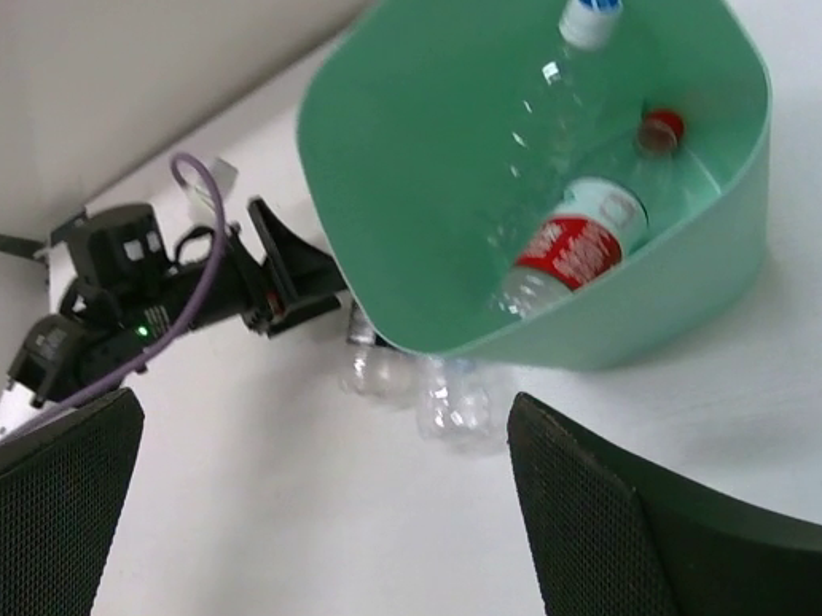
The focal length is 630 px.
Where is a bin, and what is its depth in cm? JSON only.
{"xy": [397, 148], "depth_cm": 41.9}
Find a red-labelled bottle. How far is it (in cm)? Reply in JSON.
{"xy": [571, 247], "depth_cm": 40.2}
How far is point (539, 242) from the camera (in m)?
0.417
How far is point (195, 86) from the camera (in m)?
0.776
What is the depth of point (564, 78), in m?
0.411
